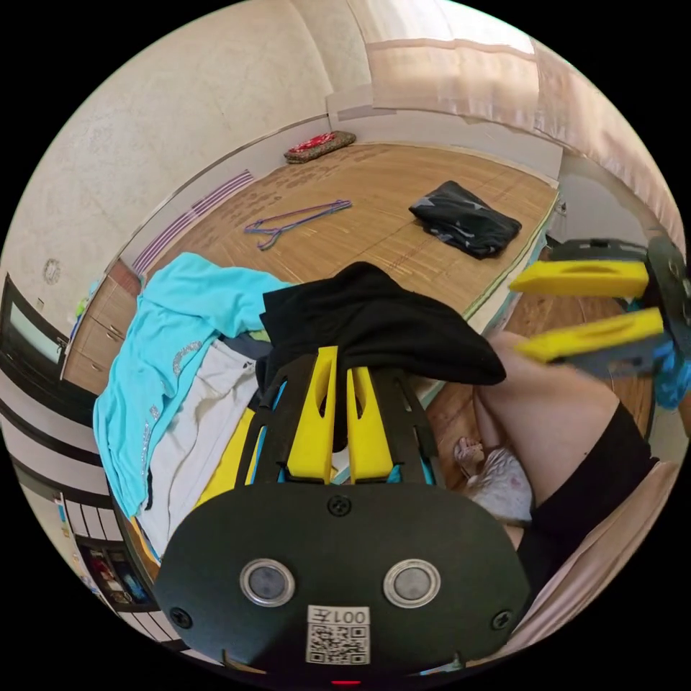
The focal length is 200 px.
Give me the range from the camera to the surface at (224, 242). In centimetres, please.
About 78.0 centimetres
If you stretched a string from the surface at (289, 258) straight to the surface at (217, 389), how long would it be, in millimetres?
About 414 millimetres
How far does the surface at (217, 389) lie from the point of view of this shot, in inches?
About 12.5 inches
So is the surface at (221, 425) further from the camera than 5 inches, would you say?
Yes
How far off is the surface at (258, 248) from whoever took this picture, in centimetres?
About 63.2 centimetres
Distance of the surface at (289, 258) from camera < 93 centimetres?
Yes
